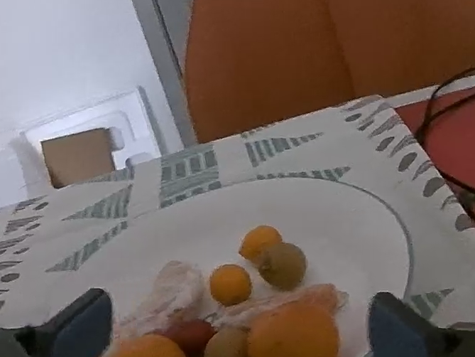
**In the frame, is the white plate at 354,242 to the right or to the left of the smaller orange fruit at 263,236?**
Right.

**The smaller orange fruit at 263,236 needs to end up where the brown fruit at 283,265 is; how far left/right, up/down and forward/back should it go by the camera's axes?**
Right 0.010 metres, down 0.014 metres, back 0.023 metres.

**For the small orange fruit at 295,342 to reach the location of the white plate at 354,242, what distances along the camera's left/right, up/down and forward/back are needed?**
Right 0.040 metres, up 0.034 metres, forward 0.069 metres.

